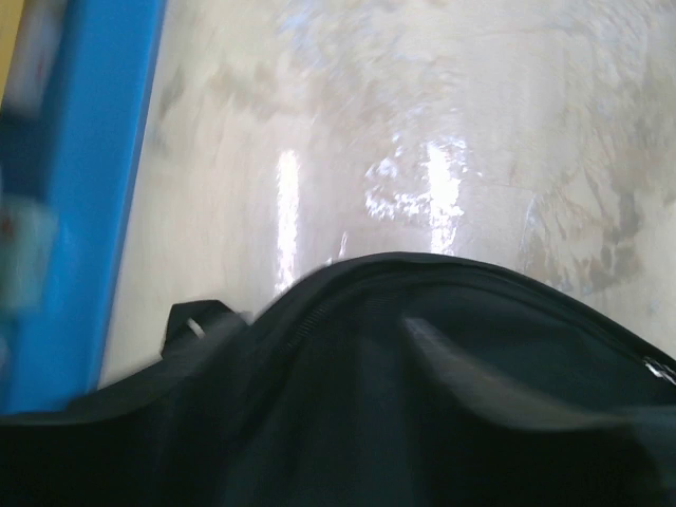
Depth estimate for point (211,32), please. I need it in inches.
It's roughly 13.0 inches from the lens.
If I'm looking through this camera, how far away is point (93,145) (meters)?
The camera is 0.300 meters from point (93,145).
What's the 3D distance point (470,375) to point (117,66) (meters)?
The distance is about 0.344 meters.
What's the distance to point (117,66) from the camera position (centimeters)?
31.1 centimeters or so.
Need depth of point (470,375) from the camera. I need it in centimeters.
It's roughly 9.2 centimeters from the lens.
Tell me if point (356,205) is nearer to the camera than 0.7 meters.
yes
